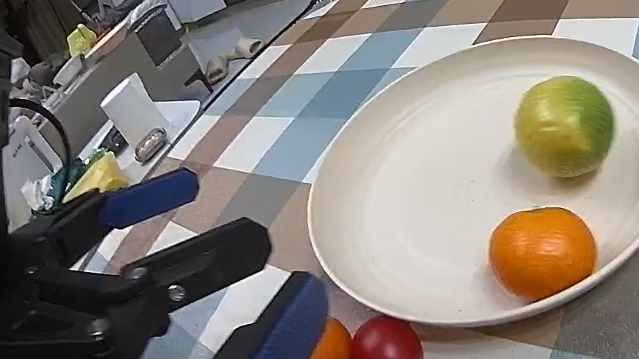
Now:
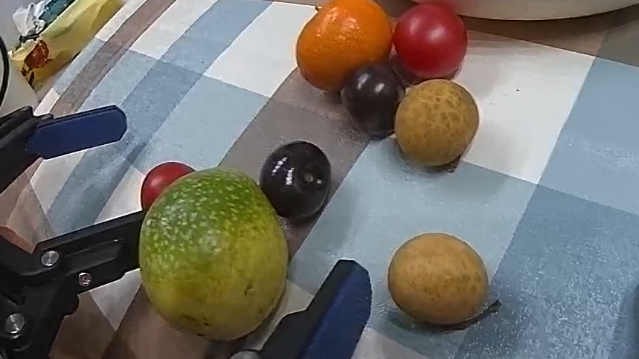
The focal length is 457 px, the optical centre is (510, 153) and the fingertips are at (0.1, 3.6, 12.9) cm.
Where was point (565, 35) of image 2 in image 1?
[522, 323]
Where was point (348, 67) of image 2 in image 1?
out of view
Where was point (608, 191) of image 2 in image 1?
out of view
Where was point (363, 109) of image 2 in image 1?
out of view
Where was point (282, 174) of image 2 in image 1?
out of view
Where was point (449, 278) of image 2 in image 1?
out of view
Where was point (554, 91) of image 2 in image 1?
out of view
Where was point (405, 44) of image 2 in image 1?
out of view
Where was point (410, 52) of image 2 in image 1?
out of view
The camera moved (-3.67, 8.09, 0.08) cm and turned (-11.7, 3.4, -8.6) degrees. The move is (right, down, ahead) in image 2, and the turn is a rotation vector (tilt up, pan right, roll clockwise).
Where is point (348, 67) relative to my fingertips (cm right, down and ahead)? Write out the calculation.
Match in image 1: out of view, so can't triangulate
Depth by eye ≈ 15.6 cm
Right of the camera ≈ -5.9 cm
Down from the camera ≈ -3.1 cm
Offset = (right, down, depth) - fingertips = (-5.9, -3.1, 15.6) - (0.1, 3.6, 12.9) = (-6.0, -6.7, 2.7) cm
Between the fingers? no
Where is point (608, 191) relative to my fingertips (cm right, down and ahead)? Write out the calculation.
Match in image 1: out of view, so can't triangulate
Depth by eye ≈ 14.1 cm
Right of the camera = (x - centre x) * depth / focal length = (608 - 510) * 14.1 / 457 = 3.0 cm
Down from the camera = (y - centre y) * depth / focal length = (191 - 153) * 14.1 / 457 = 1.2 cm
Offset = (right, down, depth) - fingertips = (3.0, 1.2, 14.1) - (0.1, 3.6, 12.9) = (2.9, -2.4, 1.2) cm
Between the fingers? no
